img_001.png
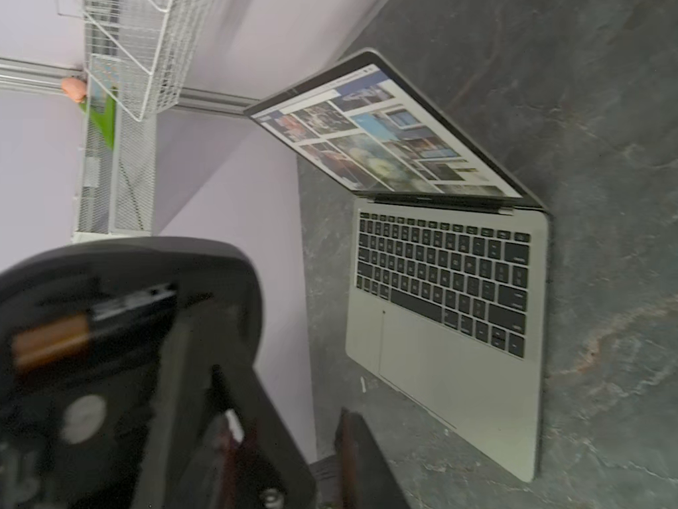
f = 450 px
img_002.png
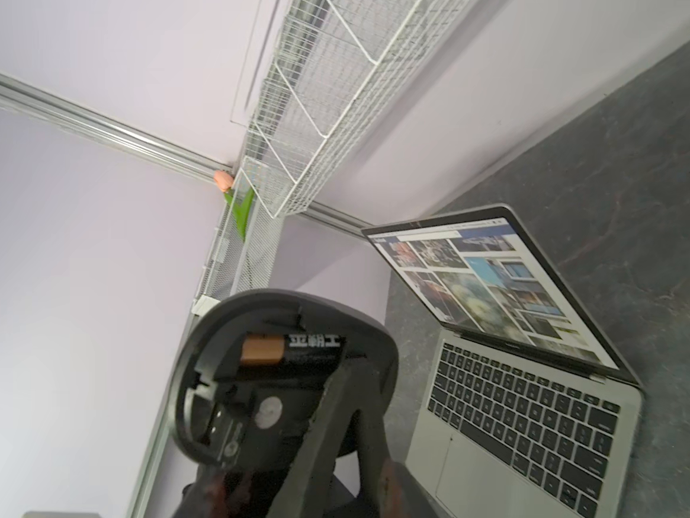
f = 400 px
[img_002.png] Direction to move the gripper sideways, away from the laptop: left.
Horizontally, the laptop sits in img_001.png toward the right.
